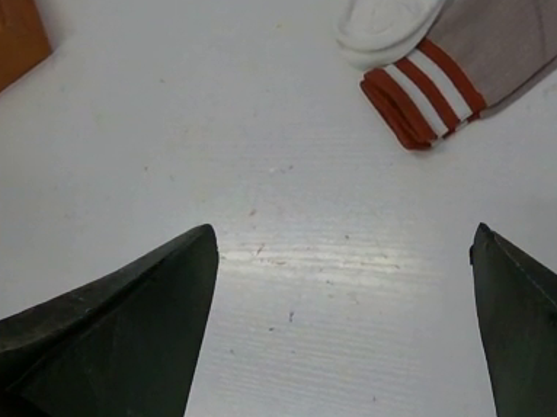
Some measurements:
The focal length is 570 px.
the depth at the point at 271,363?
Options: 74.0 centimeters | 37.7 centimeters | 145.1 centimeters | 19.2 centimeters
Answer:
37.7 centimeters
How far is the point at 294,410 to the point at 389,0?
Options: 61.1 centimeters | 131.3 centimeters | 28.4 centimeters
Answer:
28.4 centimeters
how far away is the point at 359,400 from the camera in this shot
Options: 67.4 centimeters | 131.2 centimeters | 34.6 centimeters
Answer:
34.6 centimeters
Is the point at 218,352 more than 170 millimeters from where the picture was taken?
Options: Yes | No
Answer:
Yes
